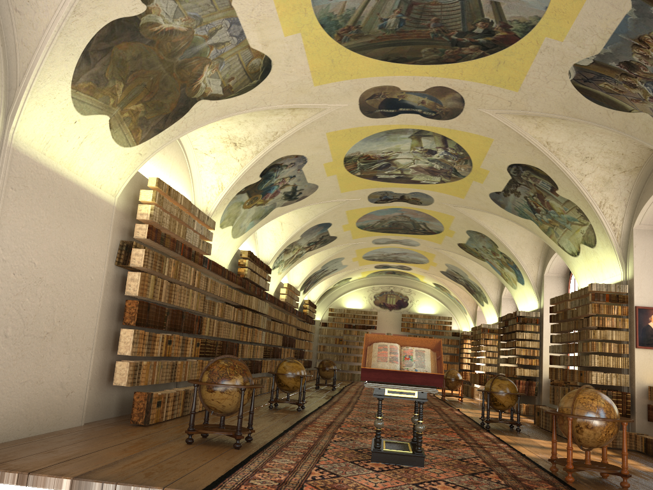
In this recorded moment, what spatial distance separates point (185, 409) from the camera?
1238 cm

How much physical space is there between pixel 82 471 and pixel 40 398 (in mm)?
2646

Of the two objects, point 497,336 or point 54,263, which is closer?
point 54,263

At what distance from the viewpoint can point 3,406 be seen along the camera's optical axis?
790cm

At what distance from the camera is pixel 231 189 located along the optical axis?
49.7 feet

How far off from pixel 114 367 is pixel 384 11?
333 inches

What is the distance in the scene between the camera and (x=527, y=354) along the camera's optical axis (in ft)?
69.5

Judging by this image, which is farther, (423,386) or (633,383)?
(633,383)

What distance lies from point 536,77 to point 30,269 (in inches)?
374

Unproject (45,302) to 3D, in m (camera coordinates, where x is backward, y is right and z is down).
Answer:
(-8.73, -4.34, 0.71)

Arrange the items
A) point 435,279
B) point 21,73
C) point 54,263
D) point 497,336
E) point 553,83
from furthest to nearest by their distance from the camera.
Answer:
point 435,279 → point 497,336 → point 553,83 → point 54,263 → point 21,73

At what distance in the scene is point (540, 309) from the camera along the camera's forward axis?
21.8 metres

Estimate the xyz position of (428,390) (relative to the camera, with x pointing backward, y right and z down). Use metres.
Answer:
(-8.56, 1.55, 2.02)

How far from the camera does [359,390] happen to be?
2790 centimetres

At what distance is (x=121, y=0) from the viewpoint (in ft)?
25.5

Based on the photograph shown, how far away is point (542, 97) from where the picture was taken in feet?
37.5

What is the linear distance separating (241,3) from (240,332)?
11657mm

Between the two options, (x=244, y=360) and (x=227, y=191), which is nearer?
(x=227, y=191)

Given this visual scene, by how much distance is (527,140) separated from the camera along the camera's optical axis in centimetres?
1343

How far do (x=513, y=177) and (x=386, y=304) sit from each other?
2469 centimetres

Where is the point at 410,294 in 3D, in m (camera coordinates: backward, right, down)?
(-39.73, 5.89, 2.68)

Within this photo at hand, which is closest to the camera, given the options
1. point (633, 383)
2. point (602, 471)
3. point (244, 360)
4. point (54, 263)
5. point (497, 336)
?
point (602, 471)

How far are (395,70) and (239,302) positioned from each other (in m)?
9.30
